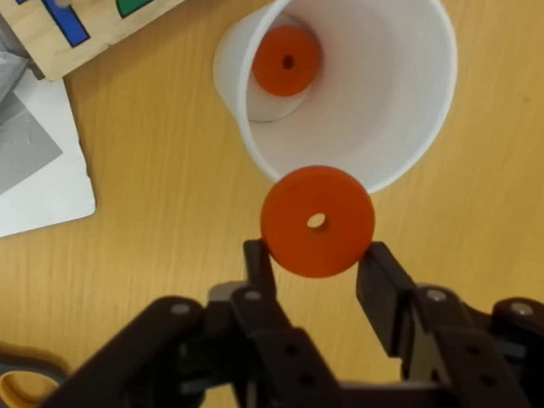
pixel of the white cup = (385,88)
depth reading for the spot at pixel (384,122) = 22.0 cm.
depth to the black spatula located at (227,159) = No black spatula in this image.
